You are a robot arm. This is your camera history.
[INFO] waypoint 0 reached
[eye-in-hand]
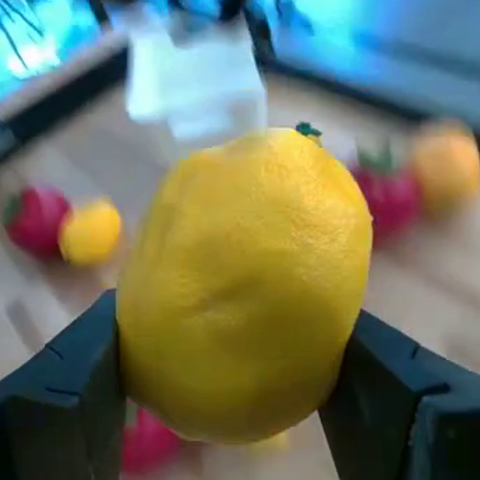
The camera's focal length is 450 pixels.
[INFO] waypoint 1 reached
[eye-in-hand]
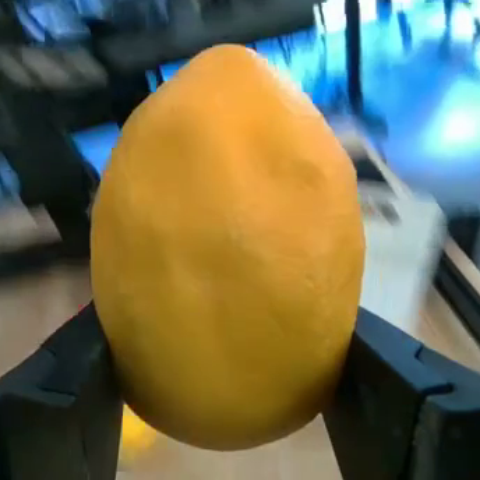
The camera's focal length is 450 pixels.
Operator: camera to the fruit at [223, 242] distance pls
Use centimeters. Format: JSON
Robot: {"answer_cm": 6.6}
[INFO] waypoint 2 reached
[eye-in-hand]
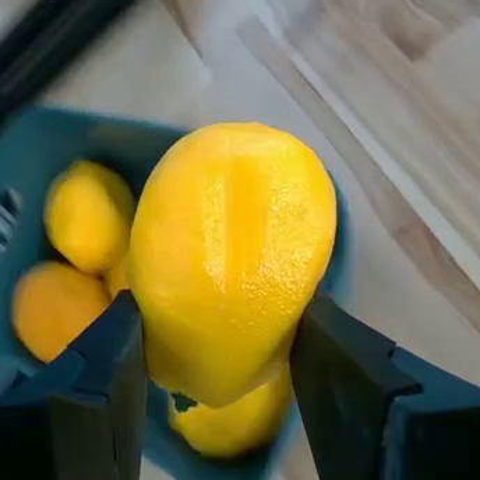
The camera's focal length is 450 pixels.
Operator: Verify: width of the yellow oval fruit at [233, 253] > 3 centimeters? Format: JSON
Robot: {"answer": true}
